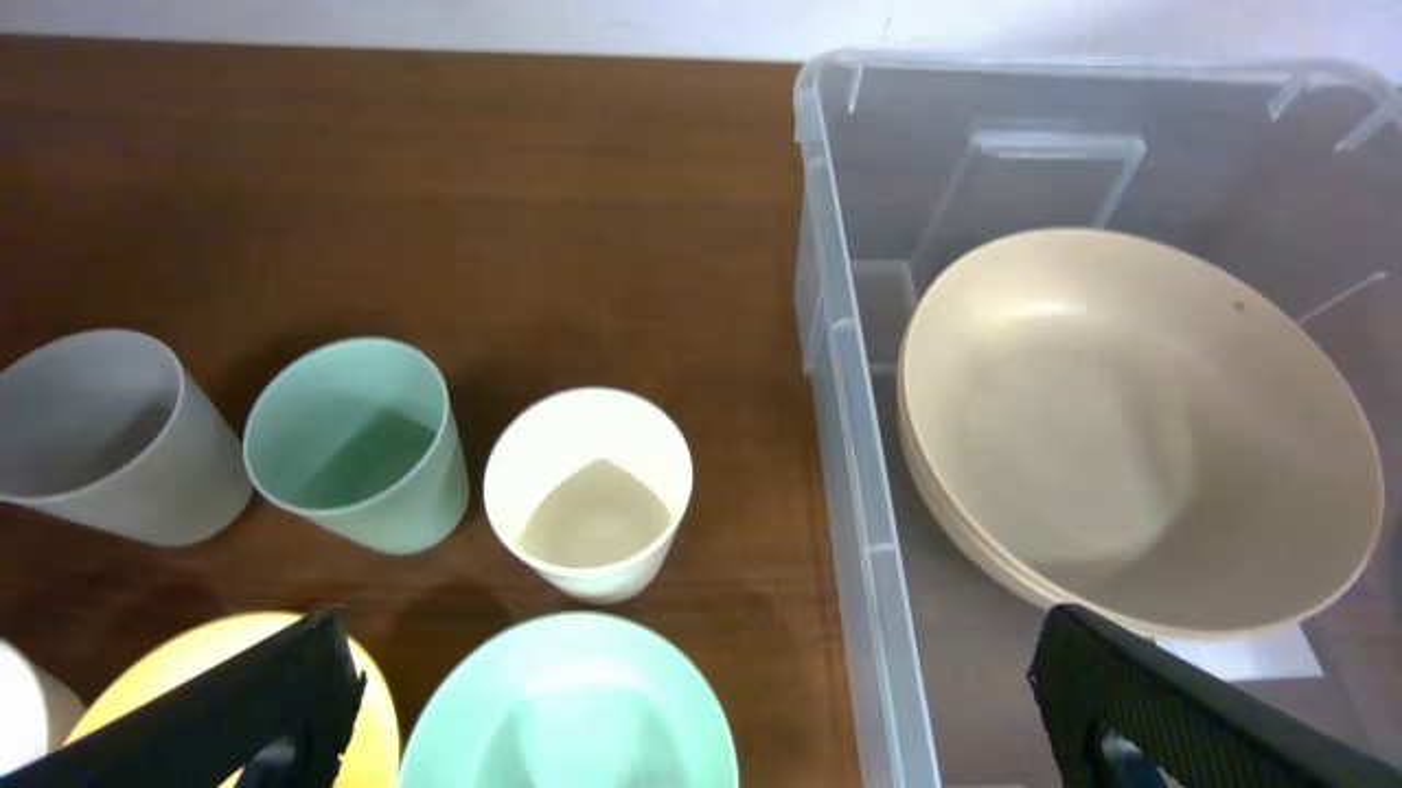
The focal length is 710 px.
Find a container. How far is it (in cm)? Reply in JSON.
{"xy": [1230, 160], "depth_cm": 36.5}
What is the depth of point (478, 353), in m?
0.396
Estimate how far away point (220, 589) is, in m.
0.324
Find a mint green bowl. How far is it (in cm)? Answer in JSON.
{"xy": [577, 708], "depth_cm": 30.1}
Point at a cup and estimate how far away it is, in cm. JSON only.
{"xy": [353, 449], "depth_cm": 33.4}
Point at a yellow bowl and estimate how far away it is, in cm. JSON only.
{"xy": [198, 649], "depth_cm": 26.9}
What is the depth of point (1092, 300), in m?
0.374
